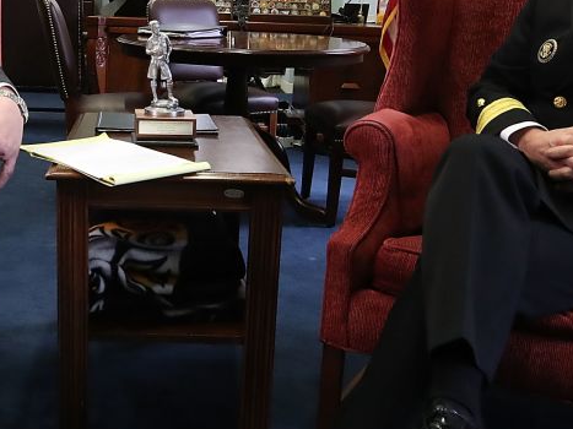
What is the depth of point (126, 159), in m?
1.50
